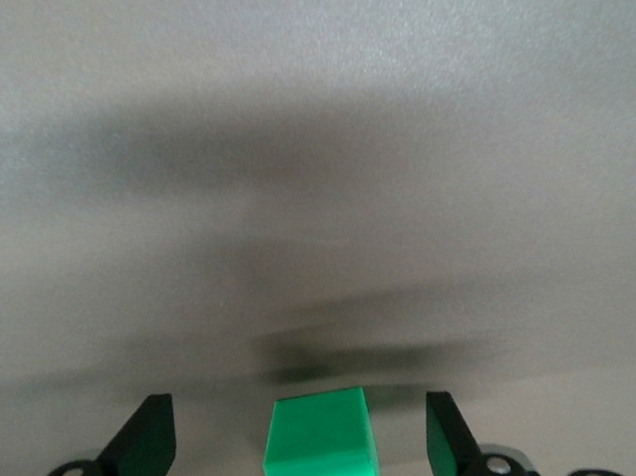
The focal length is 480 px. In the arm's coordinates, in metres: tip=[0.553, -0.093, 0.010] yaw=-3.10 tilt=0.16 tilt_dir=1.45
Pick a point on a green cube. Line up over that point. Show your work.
Green cube: pixel (320, 452)
Spot straight below the gripper: (304, 374)
Offset right in the picture ≈ 0.008 m
Offset up in the picture ≈ -0.007 m
Picture right, in the arm's axes = (cos(yaw), sin(yaw)) = (cos(-3.10), sin(-3.10)) = (-0.999, -0.042)
Picture up, in the arm's axes = (-sin(yaw), cos(yaw)) = (0.042, -0.999)
Move = offset right × picture right + offset up × picture up = 0.008 × (-0.999, -0.042) + (-0.007) × (0.042, -0.999) = (-0.008, 0.007) m
Goal = tip + move = (0.553, -0.093) + (-0.008, 0.007) = (0.545, -0.086) m
Distance to move = √((-0.008)² + 0.007²) = 0.011 m
Lined up already (within 0.02 m)? 0.011 < 0.02, so yes
